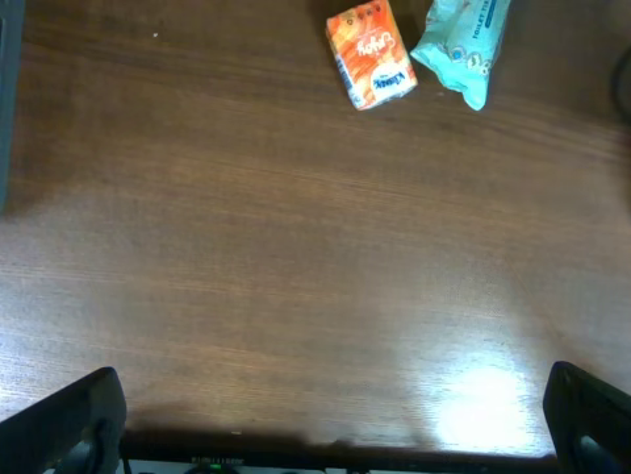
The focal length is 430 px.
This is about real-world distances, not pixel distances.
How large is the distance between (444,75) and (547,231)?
0.609ft

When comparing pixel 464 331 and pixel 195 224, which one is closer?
pixel 195 224

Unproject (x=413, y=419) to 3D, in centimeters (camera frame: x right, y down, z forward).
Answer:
(9.7, 18.0, 41.6)

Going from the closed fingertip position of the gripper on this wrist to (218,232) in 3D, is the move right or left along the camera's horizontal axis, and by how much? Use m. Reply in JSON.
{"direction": "left", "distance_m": 0.087}

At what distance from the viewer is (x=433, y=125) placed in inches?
15.03

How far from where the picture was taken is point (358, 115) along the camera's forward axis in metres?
0.374

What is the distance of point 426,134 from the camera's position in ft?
1.254

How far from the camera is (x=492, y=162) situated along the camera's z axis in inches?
15.43

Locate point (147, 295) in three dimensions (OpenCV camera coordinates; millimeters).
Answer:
(-144, 51, 375)

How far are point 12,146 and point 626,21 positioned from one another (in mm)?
554

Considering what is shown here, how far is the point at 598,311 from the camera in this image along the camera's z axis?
42.4 centimetres

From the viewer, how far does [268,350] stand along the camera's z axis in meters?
0.393

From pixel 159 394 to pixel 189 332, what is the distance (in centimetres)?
6.3

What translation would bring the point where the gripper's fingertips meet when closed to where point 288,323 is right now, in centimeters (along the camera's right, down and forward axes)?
(-2.8, 4.5, 29.6)

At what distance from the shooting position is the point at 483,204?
0.396m

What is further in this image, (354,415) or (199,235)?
(354,415)

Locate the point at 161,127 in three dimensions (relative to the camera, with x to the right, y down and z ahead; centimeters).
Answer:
(-12.7, -9.1, 35.9)

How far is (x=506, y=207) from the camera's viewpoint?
1.310 feet

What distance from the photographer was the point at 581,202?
407 mm

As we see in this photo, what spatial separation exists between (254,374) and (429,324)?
0.171 metres

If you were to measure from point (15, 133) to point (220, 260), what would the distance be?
18.8 cm

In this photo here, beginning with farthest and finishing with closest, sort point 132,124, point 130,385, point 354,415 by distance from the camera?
point 354,415 > point 130,385 > point 132,124

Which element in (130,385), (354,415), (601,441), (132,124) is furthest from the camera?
(354,415)

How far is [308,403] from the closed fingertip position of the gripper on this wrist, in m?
0.332

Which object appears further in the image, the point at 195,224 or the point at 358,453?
the point at 358,453

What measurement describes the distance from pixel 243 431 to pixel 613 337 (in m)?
0.388

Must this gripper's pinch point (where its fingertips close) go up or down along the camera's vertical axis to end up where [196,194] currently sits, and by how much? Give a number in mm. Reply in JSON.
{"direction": "up", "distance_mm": 70}
